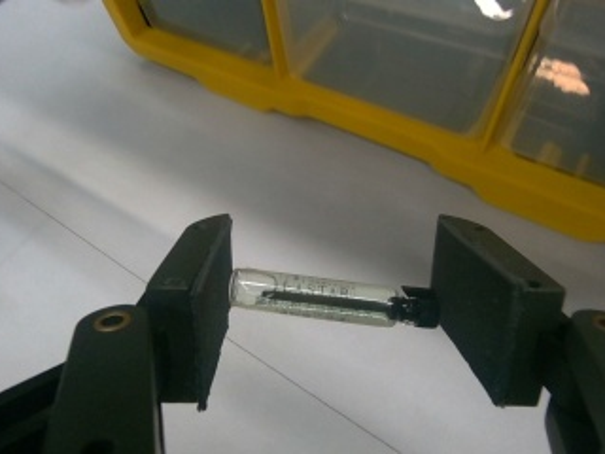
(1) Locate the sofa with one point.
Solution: No sofa in this image
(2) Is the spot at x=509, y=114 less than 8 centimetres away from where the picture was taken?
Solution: No
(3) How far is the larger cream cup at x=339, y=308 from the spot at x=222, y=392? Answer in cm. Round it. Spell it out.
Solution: Not in the image
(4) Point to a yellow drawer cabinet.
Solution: x=426, y=152
